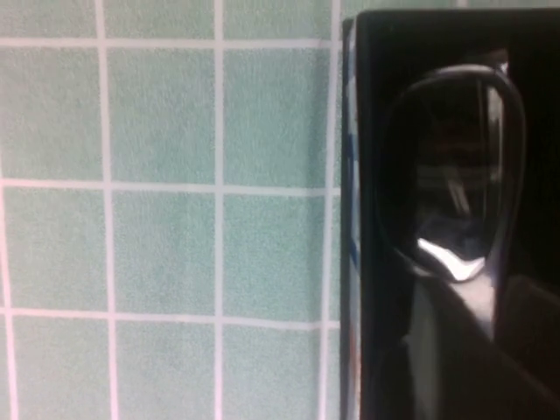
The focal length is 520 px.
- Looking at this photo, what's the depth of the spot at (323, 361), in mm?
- Approximately 193 millimetres.
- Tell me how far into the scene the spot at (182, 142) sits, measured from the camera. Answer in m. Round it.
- Looks like 0.18 metres.
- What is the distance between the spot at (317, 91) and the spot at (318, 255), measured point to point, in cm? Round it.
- About 6 centimetres apart.
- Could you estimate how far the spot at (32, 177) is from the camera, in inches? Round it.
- It's roughly 8 inches from the lens.
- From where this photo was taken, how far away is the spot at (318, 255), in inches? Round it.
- Close to 7 inches.
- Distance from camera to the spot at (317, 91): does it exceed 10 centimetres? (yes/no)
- Yes.
